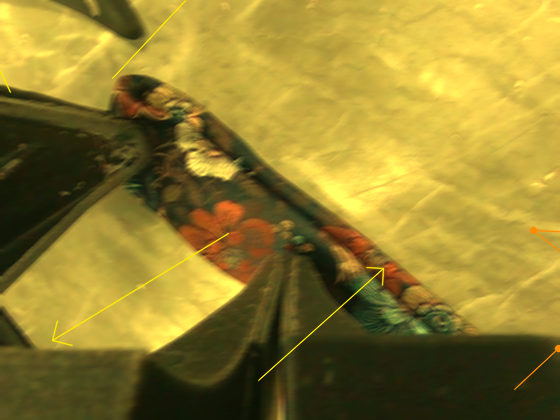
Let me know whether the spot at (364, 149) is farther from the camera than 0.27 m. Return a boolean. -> false
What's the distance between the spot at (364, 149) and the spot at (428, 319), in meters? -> 0.049
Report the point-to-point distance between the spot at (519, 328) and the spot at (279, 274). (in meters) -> 0.064
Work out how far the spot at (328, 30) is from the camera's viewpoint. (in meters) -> 0.136
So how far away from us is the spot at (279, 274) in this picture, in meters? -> 0.122
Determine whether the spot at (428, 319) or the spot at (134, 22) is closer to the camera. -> spot at (428, 319)
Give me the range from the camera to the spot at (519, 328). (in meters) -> 0.128
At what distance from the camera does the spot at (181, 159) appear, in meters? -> 0.163
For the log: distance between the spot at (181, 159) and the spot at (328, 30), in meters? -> 0.061
